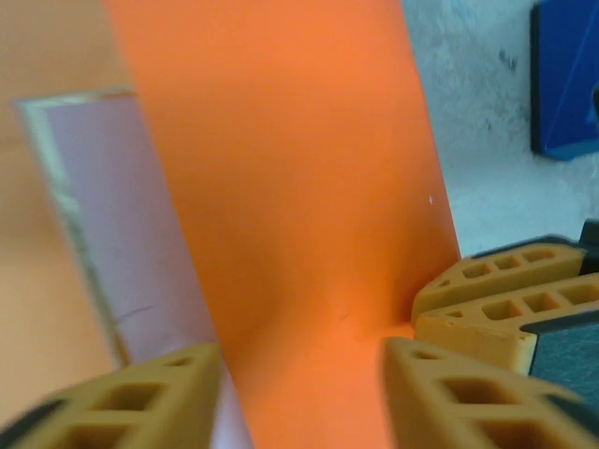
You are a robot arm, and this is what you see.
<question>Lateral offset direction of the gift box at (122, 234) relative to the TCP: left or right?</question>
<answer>left</answer>
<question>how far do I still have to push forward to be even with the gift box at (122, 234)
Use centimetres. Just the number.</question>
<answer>1.8</answer>
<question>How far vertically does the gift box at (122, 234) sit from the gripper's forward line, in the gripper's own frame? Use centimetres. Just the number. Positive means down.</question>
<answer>-2.6</answer>
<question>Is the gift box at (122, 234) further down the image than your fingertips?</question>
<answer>no</answer>
